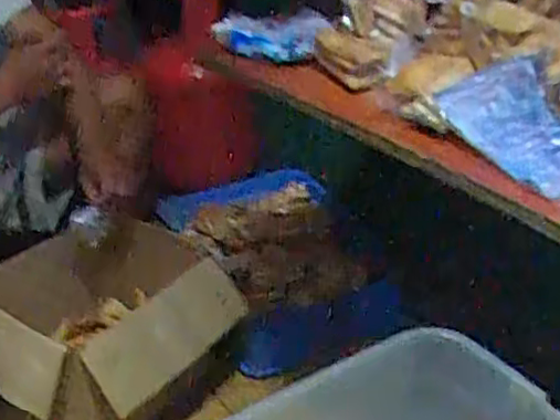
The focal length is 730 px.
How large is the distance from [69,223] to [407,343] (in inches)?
32.78

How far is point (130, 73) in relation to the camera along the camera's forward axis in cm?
110.3

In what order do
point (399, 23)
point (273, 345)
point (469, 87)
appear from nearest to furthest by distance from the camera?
point (469, 87) → point (399, 23) → point (273, 345)

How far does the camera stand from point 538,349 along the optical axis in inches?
24.33

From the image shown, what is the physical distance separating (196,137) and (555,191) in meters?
0.83

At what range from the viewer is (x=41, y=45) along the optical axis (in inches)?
48.67

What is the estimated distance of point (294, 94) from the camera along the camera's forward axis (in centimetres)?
84.6

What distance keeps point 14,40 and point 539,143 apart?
982mm

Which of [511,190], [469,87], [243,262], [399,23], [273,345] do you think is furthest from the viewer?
[243,262]

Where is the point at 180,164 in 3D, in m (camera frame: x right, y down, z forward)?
(-0.195, -0.090, 1.434)

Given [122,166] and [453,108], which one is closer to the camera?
[453,108]

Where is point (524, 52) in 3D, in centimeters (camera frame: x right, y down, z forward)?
(21.3, -13.8, 63.8)

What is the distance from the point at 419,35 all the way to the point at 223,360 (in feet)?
2.24

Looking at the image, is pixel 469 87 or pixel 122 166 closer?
pixel 469 87

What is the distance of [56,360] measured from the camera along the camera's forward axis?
3.578 ft

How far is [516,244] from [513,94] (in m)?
0.14

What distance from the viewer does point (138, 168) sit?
4.801ft

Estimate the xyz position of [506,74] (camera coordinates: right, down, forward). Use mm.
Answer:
(198, -118, 638)

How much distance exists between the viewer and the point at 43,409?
1144 millimetres

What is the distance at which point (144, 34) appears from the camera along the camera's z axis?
988 millimetres

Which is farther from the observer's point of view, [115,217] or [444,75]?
[115,217]

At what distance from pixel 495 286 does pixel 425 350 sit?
127 millimetres

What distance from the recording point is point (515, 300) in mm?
613
